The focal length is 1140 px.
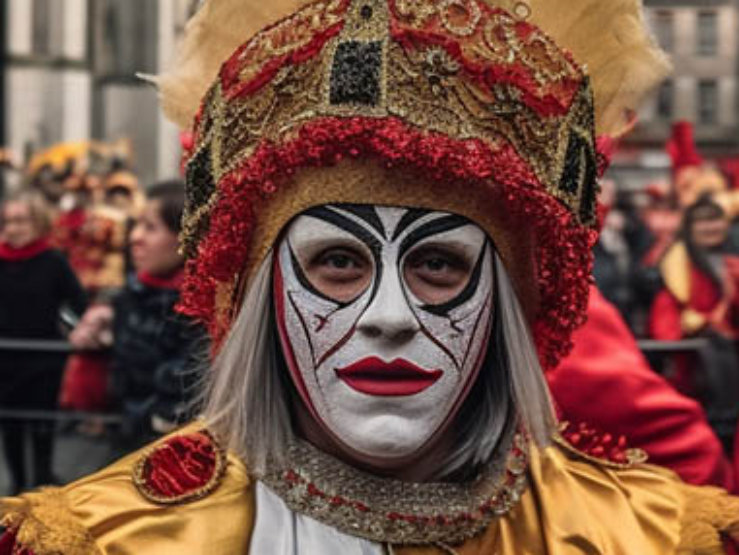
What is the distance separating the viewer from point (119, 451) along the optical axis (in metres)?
7.66

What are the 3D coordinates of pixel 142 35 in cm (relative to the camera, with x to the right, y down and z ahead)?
(-724, -770, 3603)

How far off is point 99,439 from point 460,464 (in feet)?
24.1

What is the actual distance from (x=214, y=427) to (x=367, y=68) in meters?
0.68

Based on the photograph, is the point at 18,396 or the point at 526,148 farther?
the point at 18,396

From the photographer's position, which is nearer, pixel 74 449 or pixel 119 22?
pixel 74 449

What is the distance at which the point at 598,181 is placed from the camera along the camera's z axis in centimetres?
217

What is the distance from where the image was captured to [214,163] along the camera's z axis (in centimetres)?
207

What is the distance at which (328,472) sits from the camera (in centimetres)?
197

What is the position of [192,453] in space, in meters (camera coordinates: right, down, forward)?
(-0.31, 0.30, 2.00)

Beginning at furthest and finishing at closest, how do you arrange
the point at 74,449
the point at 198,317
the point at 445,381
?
the point at 74,449 → the point at 198,317 → the point at 445,381

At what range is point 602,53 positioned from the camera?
7.36 feet

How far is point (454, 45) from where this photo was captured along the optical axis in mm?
1931

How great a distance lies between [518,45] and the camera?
78.5 inches

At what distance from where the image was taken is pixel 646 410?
11.3ft

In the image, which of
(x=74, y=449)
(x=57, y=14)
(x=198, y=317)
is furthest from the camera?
(x=57, y=14)

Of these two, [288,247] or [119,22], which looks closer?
[288,247]

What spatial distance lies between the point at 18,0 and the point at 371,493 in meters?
33.3

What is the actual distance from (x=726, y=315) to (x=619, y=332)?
3020mm

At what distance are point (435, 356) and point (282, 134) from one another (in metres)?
0.45

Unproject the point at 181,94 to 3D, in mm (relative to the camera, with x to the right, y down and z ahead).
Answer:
(-389, -379, 2341)

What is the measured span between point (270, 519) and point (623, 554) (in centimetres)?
63

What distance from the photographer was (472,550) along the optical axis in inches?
78.5
